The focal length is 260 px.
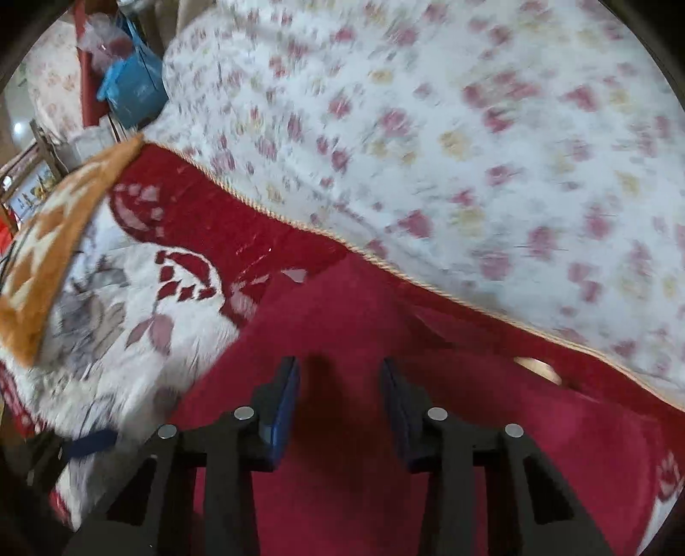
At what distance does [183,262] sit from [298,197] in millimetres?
157

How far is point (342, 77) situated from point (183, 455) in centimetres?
32.1

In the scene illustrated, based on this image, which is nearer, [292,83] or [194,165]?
[292,83]

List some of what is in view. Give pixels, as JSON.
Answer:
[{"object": "blue bag", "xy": [132, 86]}, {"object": "red garment", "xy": [385, 448]}]

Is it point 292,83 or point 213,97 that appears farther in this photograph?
point 213,97

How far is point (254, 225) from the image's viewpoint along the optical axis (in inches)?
11.55

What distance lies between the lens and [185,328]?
211 mm

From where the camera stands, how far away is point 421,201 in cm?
20.8

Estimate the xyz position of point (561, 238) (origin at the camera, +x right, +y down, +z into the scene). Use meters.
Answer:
(0.180, -0.046, 0.152)

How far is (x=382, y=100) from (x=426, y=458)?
26.6 cm

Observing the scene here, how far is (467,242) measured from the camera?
20.1cm

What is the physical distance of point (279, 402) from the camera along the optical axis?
0.276 ft

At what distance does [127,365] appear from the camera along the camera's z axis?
0.19 m

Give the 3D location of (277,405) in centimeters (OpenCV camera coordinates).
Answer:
(-2.1, 3.8, 8.2)

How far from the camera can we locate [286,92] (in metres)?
0.23

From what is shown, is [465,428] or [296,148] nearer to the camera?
[465,428]

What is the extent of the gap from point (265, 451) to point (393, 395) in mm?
52

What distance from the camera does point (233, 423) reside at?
71 mm
